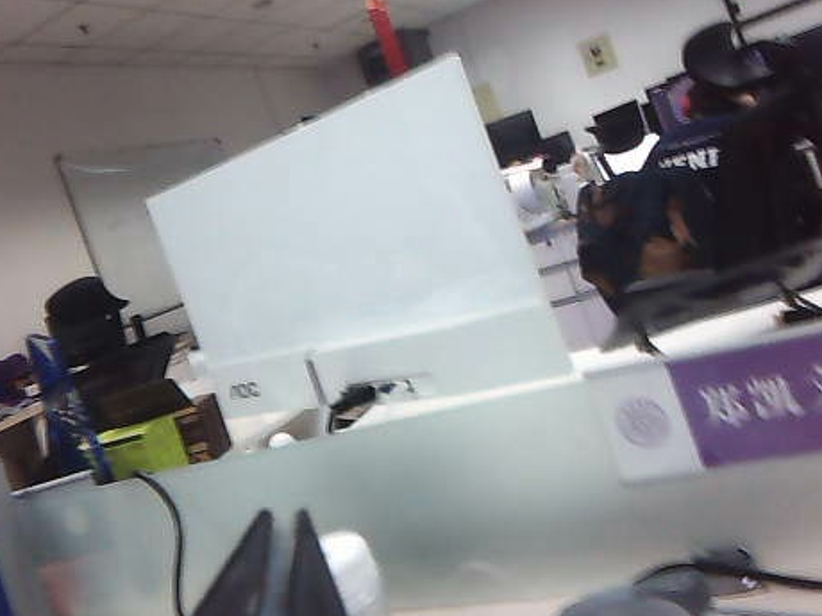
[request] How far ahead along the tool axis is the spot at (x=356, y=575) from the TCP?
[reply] about 16.3 centimeters
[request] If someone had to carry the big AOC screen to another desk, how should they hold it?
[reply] With both hands, supporting its frame
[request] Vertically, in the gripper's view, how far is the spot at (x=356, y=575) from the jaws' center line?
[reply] 25.1 centimeters down
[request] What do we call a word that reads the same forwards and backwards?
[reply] A word that reads the same in both directions is called a palindrome.
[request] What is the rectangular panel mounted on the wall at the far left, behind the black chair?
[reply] A whiteboard
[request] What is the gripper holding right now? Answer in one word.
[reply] Nothing
